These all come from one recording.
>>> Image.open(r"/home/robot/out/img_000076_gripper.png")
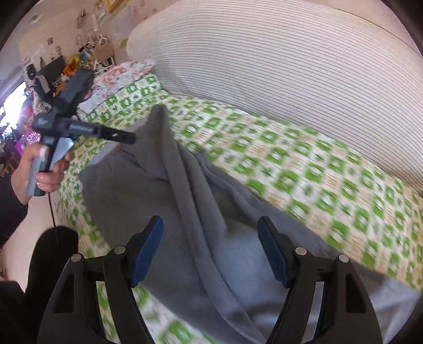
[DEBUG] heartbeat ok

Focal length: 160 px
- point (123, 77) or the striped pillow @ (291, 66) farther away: point (123, 77)
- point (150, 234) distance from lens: 86 millimetres
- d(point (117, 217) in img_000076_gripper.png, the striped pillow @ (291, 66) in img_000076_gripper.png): 490 millimetres
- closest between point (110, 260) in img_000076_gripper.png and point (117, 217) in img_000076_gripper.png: point (110, 260) in img_000076_gripper.png
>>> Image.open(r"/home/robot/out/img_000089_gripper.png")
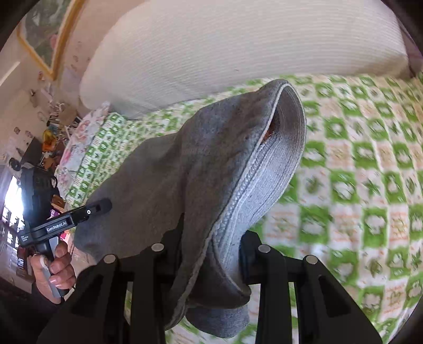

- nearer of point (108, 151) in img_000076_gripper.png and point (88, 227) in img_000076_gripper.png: point (88, 227) in img_000076_gripper.png
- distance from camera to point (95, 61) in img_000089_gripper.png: 424 millimetres
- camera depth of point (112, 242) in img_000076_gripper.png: 195 millimetres
